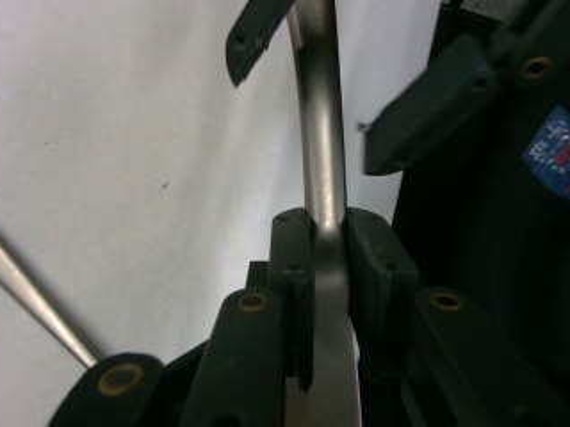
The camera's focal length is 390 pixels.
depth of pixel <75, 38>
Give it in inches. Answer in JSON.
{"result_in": 6.7}
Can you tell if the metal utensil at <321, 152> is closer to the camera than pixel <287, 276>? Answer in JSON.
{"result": false}
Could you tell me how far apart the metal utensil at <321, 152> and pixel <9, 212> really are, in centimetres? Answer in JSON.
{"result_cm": 13.8}
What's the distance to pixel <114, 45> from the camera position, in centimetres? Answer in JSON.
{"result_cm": 17.1}
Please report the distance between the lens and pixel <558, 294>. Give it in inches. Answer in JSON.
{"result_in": 7.8}
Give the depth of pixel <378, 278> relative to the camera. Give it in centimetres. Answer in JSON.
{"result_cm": 6.9}
